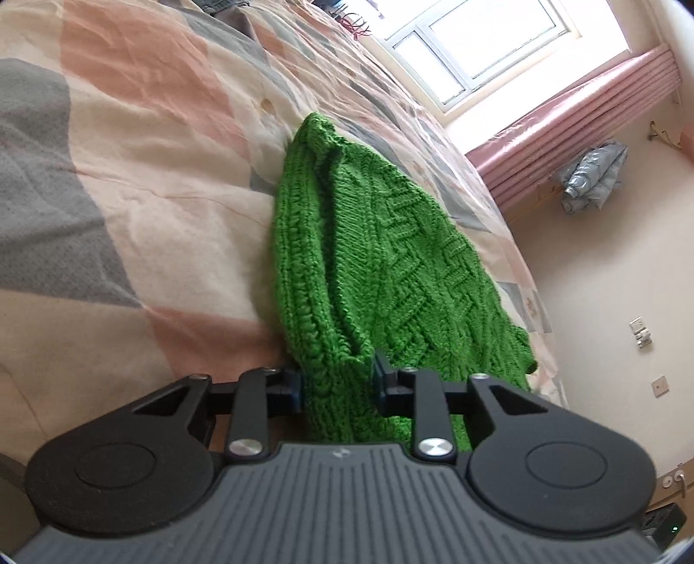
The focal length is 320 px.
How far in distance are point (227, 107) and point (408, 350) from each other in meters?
0.198

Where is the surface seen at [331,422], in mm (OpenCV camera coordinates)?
(-4, 59, 121)

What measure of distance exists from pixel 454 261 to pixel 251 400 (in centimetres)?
24.4

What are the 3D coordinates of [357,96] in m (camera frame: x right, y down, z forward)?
(0.031, -0.351, 0.562)

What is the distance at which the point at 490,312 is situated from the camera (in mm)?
309

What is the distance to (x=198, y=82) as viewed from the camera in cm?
16.9

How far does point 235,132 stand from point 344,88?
1.417ft

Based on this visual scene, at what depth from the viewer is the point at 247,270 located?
14.6 centimetres

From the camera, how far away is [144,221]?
10.5 centimetres

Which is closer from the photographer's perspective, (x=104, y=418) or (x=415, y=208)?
(x=104, y=418)

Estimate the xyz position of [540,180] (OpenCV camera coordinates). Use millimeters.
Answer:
(1423, -680, 1914)

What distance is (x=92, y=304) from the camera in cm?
7.8

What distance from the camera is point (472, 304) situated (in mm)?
272

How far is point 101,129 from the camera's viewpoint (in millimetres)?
105

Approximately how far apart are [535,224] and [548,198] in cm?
23.0

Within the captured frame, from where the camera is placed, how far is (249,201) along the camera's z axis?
0.563ft

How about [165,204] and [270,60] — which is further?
[270,60]

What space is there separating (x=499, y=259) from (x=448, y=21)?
2538 millimetres

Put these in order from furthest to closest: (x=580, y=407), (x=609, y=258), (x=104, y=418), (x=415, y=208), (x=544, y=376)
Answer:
(x=609, y=258), (x=580, y=407), (x=544, y=376), (x=415, y=208), (x=104, y=418)

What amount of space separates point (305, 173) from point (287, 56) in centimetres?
31.2

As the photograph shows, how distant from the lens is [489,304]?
31.1cm

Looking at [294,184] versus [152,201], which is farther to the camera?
[294,184]

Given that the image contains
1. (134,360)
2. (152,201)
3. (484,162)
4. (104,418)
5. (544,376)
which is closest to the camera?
(104,418)
